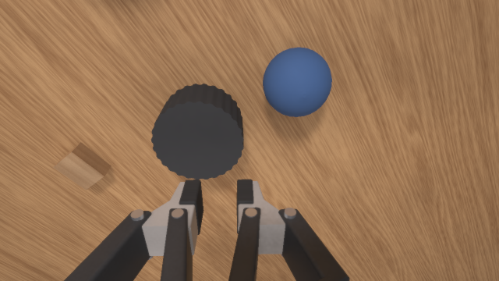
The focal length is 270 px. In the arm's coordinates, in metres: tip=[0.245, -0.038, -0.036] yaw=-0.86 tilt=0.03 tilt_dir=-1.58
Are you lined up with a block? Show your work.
Block: pixel (83, 166)
Where the gripper would land: (222, 146)
Offset right in the picture ≈ -0.099 m
Offset up in the picture ≈ -0.026 m
Picture right, in the arm's axes = (cos(yaw), sin(yaw)) = (cos(-0.86), sin(-0.86)) = (0.652, -0.758)
Picture up, in the arm's axes = (-sin(yaw), cos(yaw)) = (0.758, 0.652)
Move = offset right × picture right + offset up × picture up = -0.099 × (0.652, -0.758) + (-0.026) × (0.758, 0.652) = (-0.084, 0.058) m
New position = tip + move = (0.245, -0.038) + (-0.084, 0.058) = (0.161, 0.020) m
Length of the move = √((-0.084)² + 0.058²) = 0.102 m
Lined up (within 0.02 m)? 0.102 ≥ 0.02, so no
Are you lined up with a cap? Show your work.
Cap: pixel (199, 133)
Where the gripper would land: (222, 146)
Offset right in the picture ≈ -0.014 m
Offset up in the picture ≈ 0.010 m
Picture right, in the arm's axes = (cos(yaw), sin(yaw)) = (cos(-0.86), sin(-0.86)) = (0.652, -0.758)
Picture up, in the arm's axes = (-sin(yaw), cos(yaw)) = (0.758, 0.652)
Move = offset right × picture right + offset up × picture up = -0.014 × (0.652, -0.758) + 0.010 × (0.758, 0.652) = (-0.002, 0.017) m
New position = tip + move = (0.245, -0.038) + (-0.002, 0.017) = (0.243, -0.021) m
Length of the move = √((-0.002)² + 0.017²) = 0.017 m
Lined up (within 0.02 m)? 0.017 < 0.02, so yes
